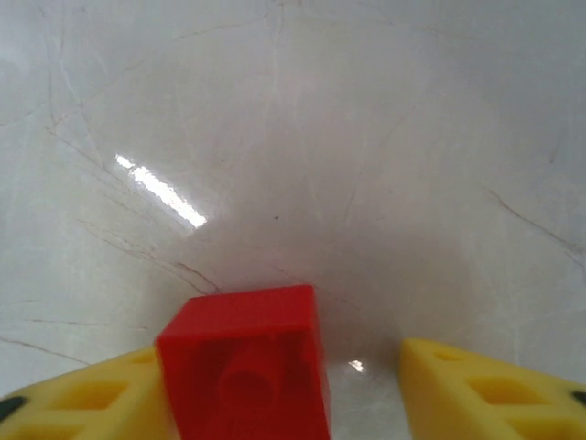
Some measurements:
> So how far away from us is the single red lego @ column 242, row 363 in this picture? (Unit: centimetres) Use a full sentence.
The single red lego @ column 242, row 363 lies at roughly 6.8 centimeters from the camera.
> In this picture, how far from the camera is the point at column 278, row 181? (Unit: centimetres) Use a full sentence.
From the lens, the point at column 278, row 181 is about 8.5 centimeters away.
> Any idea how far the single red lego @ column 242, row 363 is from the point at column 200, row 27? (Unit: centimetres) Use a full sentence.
A string stretched from the single red lego @ column 242, row 363 to the point at column 200, row 27 would measure 7.1 centimeters.
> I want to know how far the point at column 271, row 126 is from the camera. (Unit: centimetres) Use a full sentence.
The range from the camera to the point at column 271, row 126 is 8.2 centimeters.
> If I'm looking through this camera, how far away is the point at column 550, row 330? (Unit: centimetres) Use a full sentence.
From where the picture was taken, the point at column 550, row 330 is about 8.8 centimeters away.
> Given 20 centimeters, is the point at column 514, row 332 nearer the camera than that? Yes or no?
Yes.
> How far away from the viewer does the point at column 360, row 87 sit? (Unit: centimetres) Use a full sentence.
From the viewpoint of this photo, the point at column 360, row 87 is 7.9 centimeters away.
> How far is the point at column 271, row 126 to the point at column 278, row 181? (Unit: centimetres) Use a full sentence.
distance from the point at column 271, row 126 to the point at column 278, row 181 is roughly 1.3 centimeters
